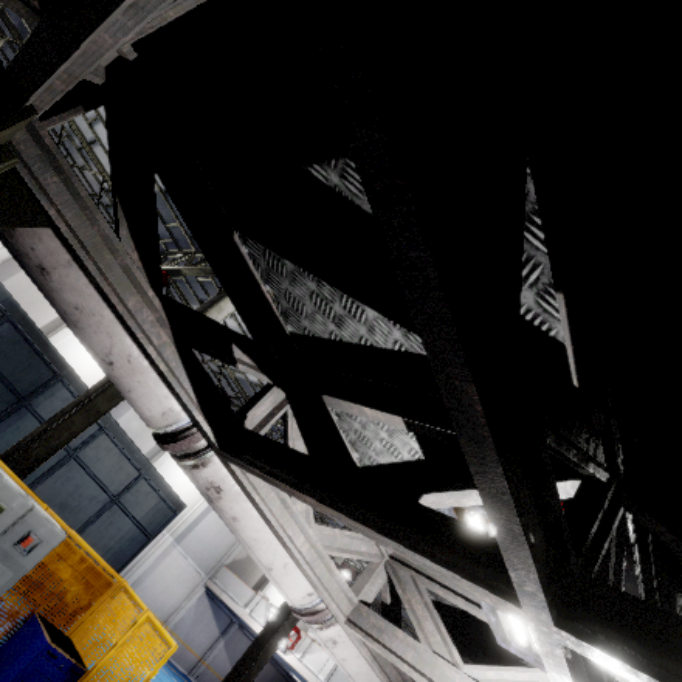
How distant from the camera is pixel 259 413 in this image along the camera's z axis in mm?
3186

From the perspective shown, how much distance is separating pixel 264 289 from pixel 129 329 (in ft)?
2.75

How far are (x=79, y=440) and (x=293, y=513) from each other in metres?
12.7

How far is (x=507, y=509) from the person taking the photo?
4.19 ft

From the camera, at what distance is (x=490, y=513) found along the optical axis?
1.35 metres

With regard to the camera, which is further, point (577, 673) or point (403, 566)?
point (403, 566)

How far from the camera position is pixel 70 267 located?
8.03ft

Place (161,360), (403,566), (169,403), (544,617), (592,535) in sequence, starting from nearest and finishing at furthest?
1. (544,617)
2. (592,535)
3. (161,360)
4. (169,403)
5. (403,566)

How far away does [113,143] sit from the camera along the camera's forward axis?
238 cm

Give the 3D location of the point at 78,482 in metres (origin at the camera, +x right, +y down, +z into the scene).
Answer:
(-7.47, 4.01, 13.99)

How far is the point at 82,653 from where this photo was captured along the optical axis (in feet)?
24.7

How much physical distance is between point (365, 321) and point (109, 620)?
7.90 meters

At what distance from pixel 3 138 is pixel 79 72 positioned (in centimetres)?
48

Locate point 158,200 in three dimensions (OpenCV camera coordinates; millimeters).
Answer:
(-5338, -4107, 14393)

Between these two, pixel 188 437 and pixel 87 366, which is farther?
pixel 87 366

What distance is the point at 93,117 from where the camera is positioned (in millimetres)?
13754

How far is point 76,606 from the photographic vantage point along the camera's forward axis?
791 centimetres

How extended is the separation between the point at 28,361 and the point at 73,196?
41.4 feet

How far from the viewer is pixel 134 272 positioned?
2495mm

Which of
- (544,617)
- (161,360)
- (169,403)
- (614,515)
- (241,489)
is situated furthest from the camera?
(241,489)

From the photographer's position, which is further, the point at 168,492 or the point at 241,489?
the point at 168,492

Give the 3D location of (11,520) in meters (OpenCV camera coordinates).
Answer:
(-4.32, 2.34, 6.45)

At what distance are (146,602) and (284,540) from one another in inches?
1095
